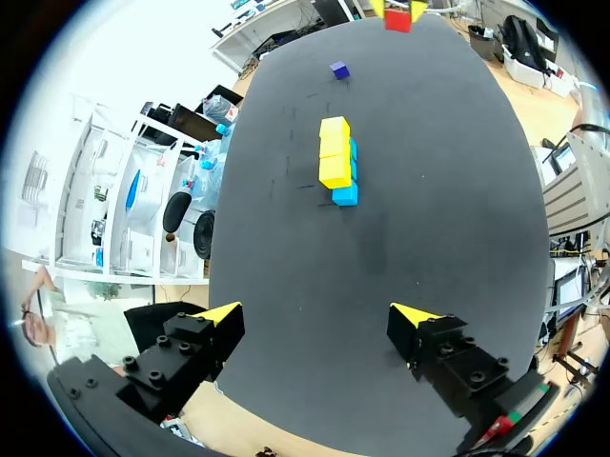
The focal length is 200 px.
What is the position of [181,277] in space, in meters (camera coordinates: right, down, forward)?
(-1.046, 0.354, 1.302)

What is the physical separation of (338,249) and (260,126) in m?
0.36

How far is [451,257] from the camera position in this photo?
8.78 inches

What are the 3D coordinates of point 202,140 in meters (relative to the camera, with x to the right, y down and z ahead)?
(-1.035, -0.855, 1.506)

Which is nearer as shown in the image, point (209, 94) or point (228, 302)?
point (228, 302)

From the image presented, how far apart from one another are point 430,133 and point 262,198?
33.2 centimetres

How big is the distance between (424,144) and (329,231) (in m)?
0.21

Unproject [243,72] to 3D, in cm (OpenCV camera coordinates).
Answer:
(-100.5, -226.8, 203.7)

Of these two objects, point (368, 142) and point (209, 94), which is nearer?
point (368, 142)

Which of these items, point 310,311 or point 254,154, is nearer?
point 310,311

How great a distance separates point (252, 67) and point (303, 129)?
2.75 metres

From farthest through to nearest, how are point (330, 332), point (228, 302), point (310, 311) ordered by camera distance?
point (228, 302) > point (310, 311) > point (330, 332)

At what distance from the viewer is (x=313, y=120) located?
364mm

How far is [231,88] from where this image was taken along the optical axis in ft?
6.66

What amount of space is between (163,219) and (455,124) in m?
1.42

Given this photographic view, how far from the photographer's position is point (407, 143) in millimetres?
271

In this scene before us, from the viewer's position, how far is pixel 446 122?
0.791 ft

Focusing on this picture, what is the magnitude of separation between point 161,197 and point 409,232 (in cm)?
150.9

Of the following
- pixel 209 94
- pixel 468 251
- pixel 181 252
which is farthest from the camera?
pixel 209 94

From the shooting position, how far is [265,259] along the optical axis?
1.191 ft

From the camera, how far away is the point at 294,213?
34.8cm

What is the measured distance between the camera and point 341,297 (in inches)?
11.29

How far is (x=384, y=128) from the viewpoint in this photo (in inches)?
11.49
